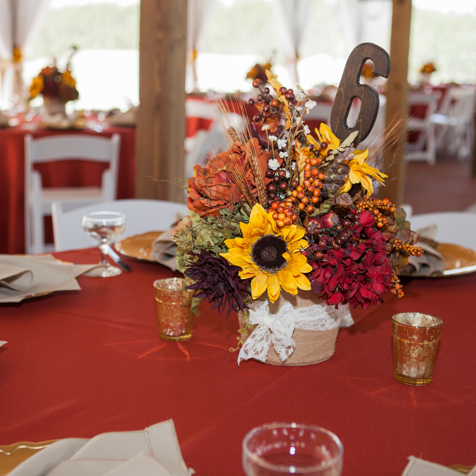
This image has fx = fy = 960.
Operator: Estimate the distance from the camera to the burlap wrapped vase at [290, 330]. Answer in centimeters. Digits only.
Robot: 130
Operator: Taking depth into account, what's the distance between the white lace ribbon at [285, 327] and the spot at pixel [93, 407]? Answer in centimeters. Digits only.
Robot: 28
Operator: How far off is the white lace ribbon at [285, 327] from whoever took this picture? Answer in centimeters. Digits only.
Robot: 130
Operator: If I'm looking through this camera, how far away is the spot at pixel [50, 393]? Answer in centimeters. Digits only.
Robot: 126
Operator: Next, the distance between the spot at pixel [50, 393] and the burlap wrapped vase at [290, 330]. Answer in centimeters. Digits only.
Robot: 33
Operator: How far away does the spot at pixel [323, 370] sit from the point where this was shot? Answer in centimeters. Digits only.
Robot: 134
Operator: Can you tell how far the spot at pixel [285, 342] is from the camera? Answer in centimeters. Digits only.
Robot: 132
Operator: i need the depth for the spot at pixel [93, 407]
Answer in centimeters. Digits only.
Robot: 123
